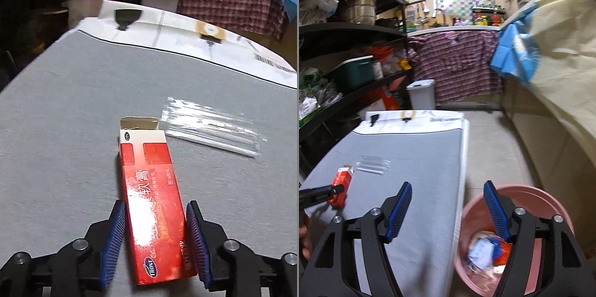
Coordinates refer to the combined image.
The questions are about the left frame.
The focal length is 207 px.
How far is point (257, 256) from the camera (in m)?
0.073
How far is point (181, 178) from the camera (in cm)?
16.3
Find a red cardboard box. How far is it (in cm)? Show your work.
Location: (152, 201)
Edge pixels: (125, 203), (179, 193)
Size in the image = sqrt((179 - 125)**2 + (203 - 193)**2) = 55 px
Real size ~ 3.4 cm
Distance = focal length * real size / size in the image = 207 * 3.4 / 55 = 12.8 cm
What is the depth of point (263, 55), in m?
0.344
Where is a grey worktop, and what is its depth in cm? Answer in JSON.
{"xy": [22, 170], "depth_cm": 13.9}
